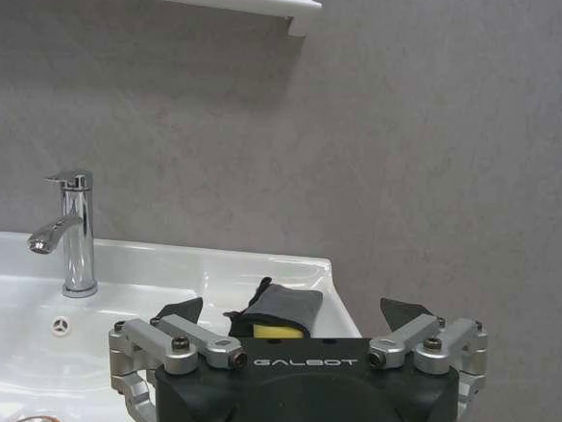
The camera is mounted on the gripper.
<question>Depth estimate for the tap near 72,231, please.</question>
<answer>approximately 545 millimetres</answer>
<question>Depth estimate for the spot at pixel 299,302, please.</question>
<answer>approximately 549 millimetres</answer>
<question>Depth estimate for the towel near 277,309, please.</question>
<answer>approximately 510 millimetres</answer>
<question>Depth estimate for the spot at pixel 158,111, please.</question>
<answer>approximately 611 millimetres</answer>
<question>Depth estimate for the spot at pixel 471,80, please.</question>
<answer>approximately 653 millimetres</answer>
<question>Depth estimate for the spot at pixel 229,44, please.</question>
<answer>approximately 603 millimetres</answer>
<question>what depth is the spot at pixel 480,56 at</question>
<answer>approximately 647 millimetres</answer>
<question>What depth would a depth sensor at the camera report for the spot at pixel 86,7?</question>
<answer>approximately 573 millimetres</answer>
